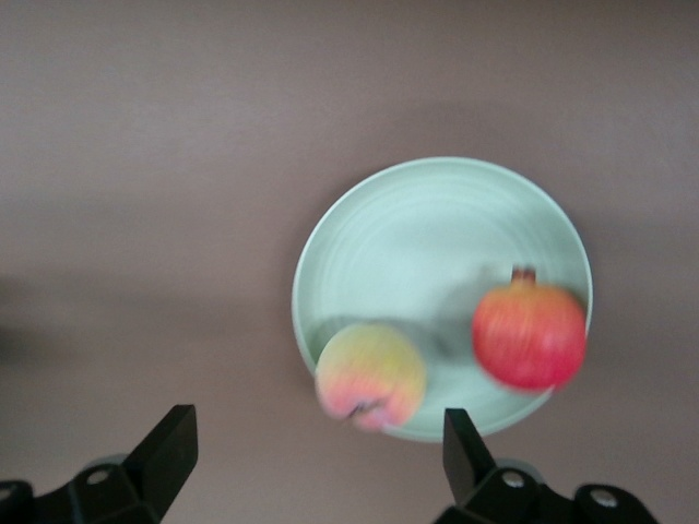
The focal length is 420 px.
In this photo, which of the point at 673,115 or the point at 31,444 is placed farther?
the point at 31,444

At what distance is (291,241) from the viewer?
0.349 m

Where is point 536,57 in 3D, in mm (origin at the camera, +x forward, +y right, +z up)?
(304, 134, 150)

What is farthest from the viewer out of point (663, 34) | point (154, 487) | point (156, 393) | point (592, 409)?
point (156, 393)

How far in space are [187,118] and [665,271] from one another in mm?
396

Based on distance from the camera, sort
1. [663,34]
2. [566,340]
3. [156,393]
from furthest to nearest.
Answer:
[156,393]
[663,34]
[566,340]

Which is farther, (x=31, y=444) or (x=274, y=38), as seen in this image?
(x=31, y=444)

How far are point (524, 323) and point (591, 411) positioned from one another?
0.487 feet

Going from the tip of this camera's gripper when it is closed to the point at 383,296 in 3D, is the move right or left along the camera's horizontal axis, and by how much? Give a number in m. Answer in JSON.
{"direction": "right", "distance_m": 0.037}

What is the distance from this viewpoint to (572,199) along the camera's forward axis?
32.2 cm

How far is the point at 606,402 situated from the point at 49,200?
1.656 feet

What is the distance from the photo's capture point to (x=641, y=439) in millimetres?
356

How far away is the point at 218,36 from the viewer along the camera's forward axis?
321 millimetres

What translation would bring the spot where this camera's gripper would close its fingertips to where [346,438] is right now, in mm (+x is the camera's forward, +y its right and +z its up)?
(218, 6, -99)

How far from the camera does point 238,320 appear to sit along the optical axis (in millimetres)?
368

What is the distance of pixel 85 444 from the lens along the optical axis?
1.344 feet

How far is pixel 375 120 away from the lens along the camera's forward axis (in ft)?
1.061

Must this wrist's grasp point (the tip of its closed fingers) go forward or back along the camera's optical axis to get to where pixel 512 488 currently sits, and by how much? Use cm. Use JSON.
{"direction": "back", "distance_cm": 6.3}

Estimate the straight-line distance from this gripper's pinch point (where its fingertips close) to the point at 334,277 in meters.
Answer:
0.185

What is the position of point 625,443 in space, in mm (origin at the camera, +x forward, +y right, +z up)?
(358, 234, -154)

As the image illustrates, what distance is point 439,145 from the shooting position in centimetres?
32.3

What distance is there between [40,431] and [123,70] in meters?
0.351

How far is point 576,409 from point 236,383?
0.973ft

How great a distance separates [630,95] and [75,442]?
569mm

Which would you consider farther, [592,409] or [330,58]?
[592,409]

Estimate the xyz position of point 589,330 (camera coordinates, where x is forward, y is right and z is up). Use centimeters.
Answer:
(34.2, 19.3, -5.4)

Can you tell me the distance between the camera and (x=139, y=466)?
4.44 inches
